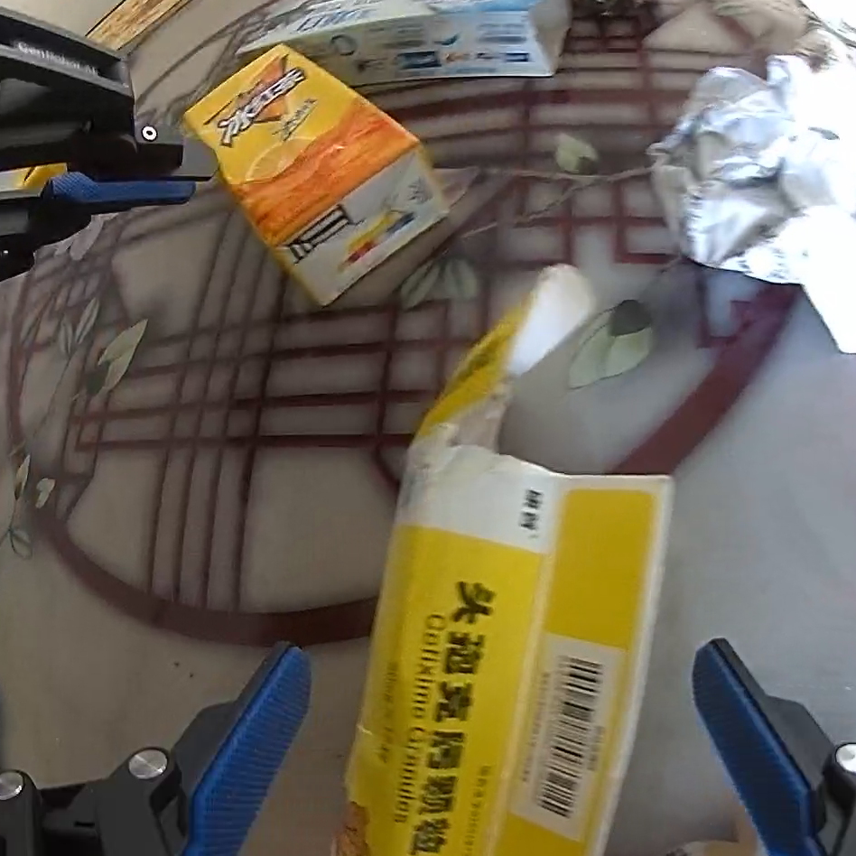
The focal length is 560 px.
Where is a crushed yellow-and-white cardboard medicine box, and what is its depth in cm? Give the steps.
Pixel: (524, 577)
Edges: (384, 583), (651, 632)
Size in pixels = √((651 - 384)² + (632 - 583)²) = 271 px
True size ≈ 5.7 cm
Distance from the camera = focal length × true size / size in pixels = 560 × 5.7 / 271 = 11.8 cm
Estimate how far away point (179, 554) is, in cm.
17.2
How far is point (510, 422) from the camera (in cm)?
15.7
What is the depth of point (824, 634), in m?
0.131
